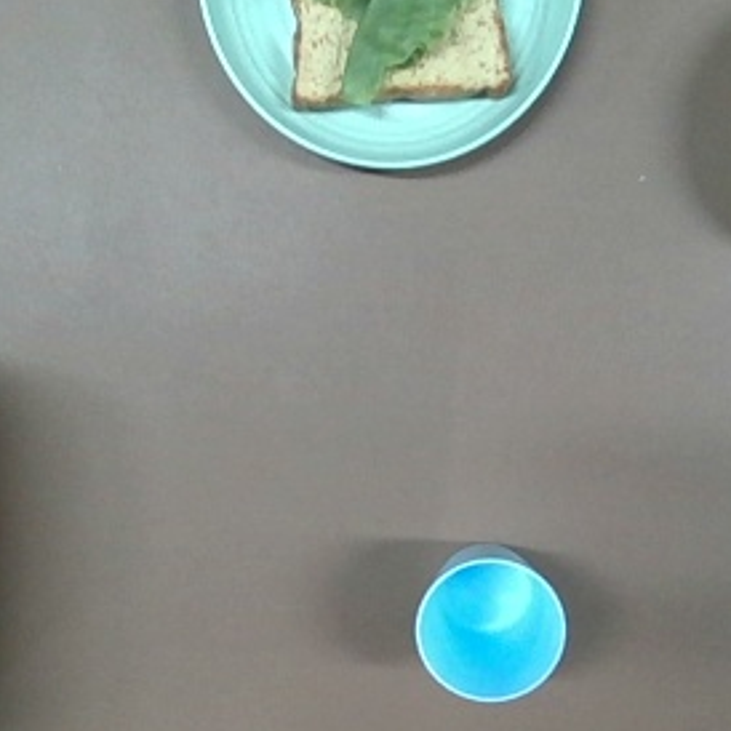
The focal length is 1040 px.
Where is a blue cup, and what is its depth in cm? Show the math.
Position in the image: (489, 622)
Opposite edges: (437, 680), (541, 576)
Apparent size = sqrt((541 - 437)^2 + (680 - 576)^2) = 147 px
Actual size ≈ 8.5 cm
Depth = focal length * actual size / apparent size = 1040 * 8.5 / 147 = 60.1 cm
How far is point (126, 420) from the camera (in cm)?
59.7
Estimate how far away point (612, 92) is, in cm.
56.1
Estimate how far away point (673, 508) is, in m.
0.607
